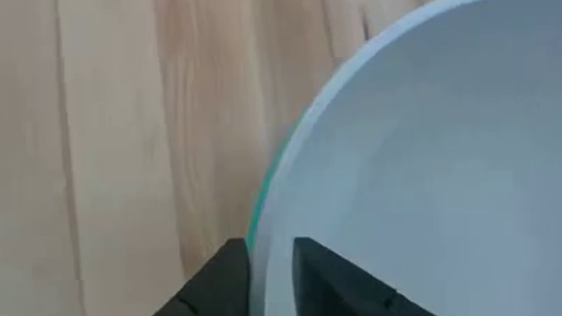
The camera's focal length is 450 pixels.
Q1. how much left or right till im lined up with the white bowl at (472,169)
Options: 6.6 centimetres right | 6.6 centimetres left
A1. 6.6 centimetres right

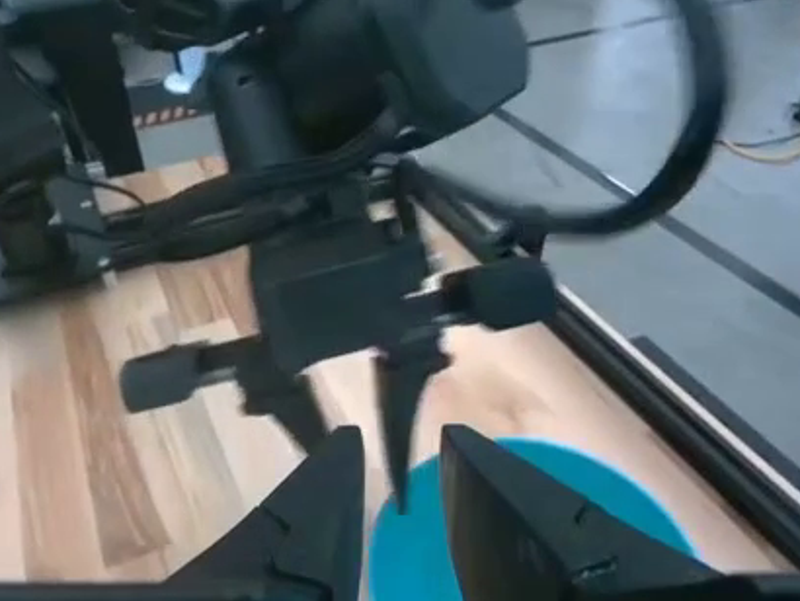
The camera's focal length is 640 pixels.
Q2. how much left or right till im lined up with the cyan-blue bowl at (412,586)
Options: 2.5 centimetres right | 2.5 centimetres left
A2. 2.5 centimetres right

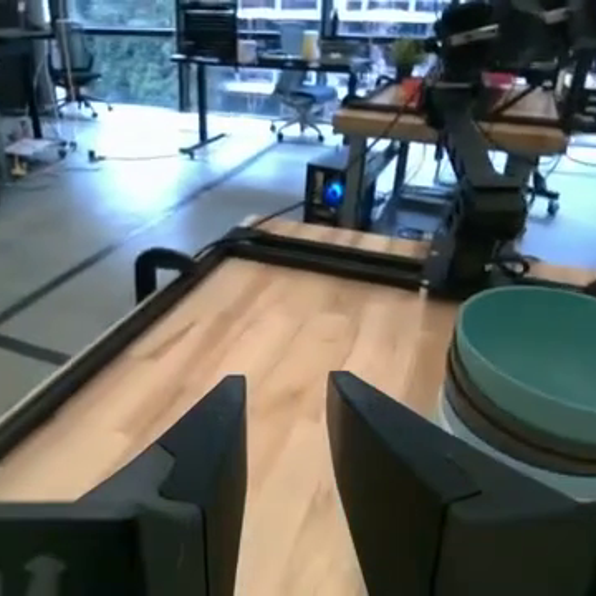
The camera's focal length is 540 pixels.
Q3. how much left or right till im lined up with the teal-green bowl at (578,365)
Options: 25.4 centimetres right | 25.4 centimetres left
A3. 25.4 centimetres right

